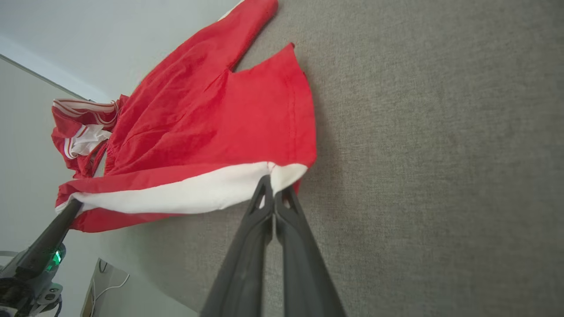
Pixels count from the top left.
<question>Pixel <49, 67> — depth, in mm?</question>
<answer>About 850 mm.</answer>
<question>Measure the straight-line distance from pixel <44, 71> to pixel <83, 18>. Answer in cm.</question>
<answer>Close to 45.6 cm.</answer>
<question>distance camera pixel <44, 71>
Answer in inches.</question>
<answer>Close to 33.9 in.</answer>
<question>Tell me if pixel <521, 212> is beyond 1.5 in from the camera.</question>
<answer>Yes.</answer>
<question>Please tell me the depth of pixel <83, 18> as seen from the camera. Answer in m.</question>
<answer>It's 0.639 m away.</answer>
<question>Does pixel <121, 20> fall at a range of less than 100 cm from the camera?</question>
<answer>Yes.</answer>
